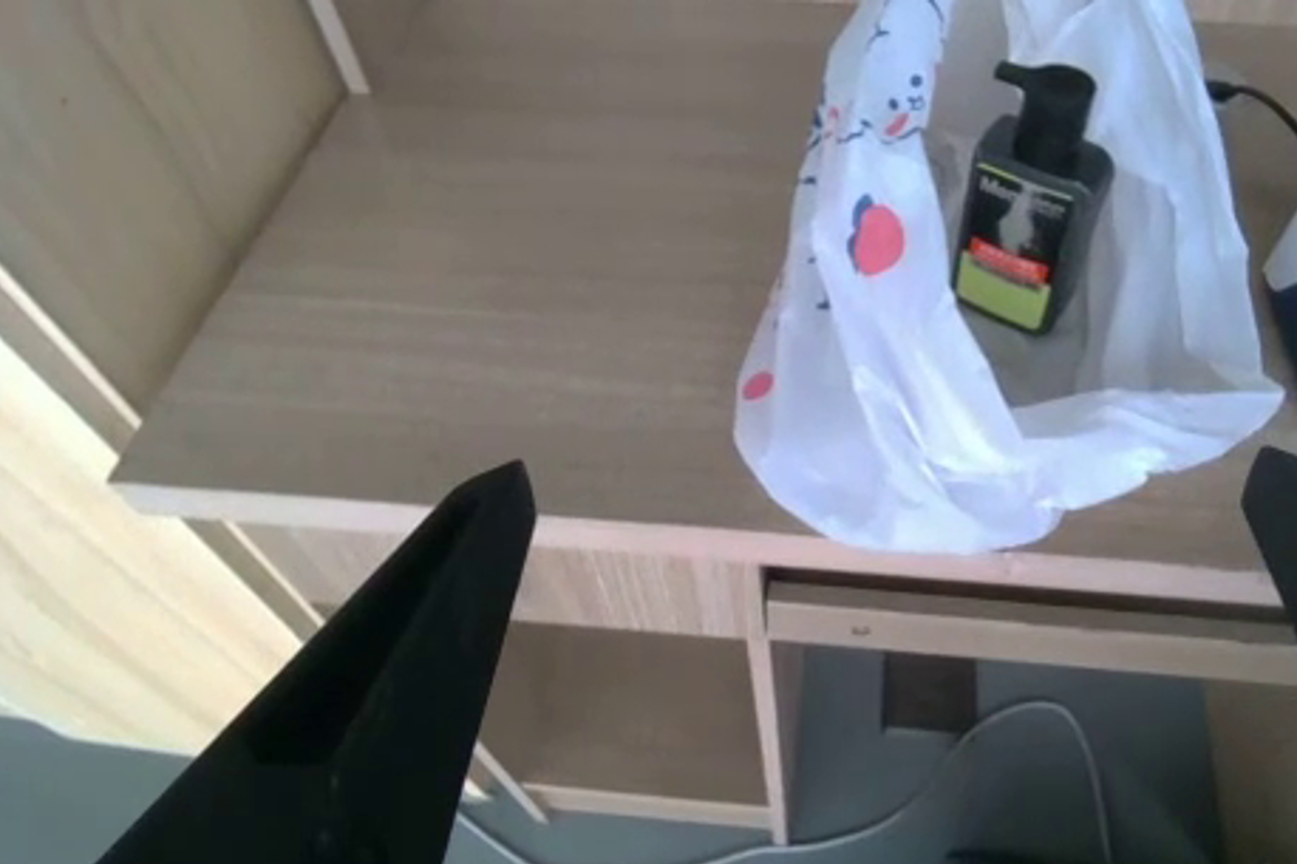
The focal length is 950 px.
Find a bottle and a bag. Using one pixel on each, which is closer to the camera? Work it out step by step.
Bottle: at (1040, 174), depth ≈ 43.7 cm
Bag: at (933, 429), depth ≈ 35.9 cm
Compare the depths: 35.9 < 43.7
Answer: bag
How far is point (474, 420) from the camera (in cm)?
48.0
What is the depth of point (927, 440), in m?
0.365
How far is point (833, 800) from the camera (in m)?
1.080
